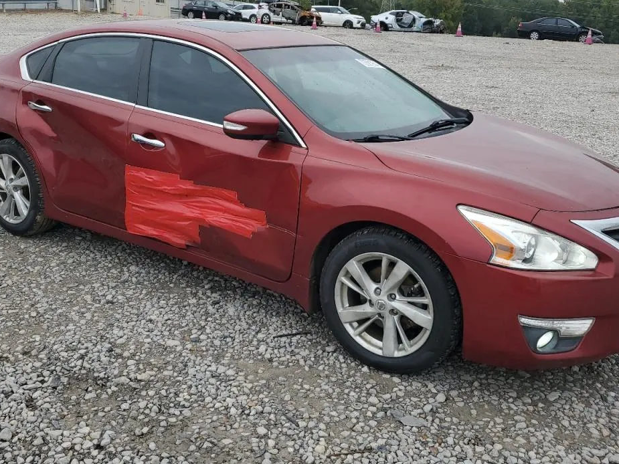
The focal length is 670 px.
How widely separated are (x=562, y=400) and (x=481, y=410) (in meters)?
0.41

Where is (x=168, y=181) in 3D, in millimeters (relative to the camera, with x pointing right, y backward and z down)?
(-808, -3819, -290)

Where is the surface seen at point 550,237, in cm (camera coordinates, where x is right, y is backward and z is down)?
(101, -286, 2)

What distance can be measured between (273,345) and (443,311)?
3.30ft

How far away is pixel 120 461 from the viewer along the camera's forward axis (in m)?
2.68

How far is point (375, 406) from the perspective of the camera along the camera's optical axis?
3.09 meters

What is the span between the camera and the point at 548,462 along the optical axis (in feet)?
9.14

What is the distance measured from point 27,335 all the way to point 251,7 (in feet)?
132

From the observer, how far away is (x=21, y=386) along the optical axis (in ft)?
10.2

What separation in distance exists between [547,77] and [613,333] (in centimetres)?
1468

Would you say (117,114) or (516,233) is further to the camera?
(117,114)

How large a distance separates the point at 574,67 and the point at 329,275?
1834 centimetres

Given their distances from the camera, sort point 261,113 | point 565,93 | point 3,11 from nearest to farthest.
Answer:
point 261,113
point 565,93
point 3,11

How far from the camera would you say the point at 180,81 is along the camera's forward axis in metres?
3.88

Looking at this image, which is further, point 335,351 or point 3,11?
point 3,11

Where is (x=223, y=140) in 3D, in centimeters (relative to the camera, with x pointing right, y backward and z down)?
(-47, -359, -50)

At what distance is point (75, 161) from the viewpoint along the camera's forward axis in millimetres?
4229

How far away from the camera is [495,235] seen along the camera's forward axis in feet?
9.45

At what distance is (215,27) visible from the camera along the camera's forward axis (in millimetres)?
4250

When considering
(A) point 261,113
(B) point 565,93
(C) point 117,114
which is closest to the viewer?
(A) point 261,113

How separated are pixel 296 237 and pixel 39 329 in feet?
4.90

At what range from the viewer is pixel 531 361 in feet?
9.79
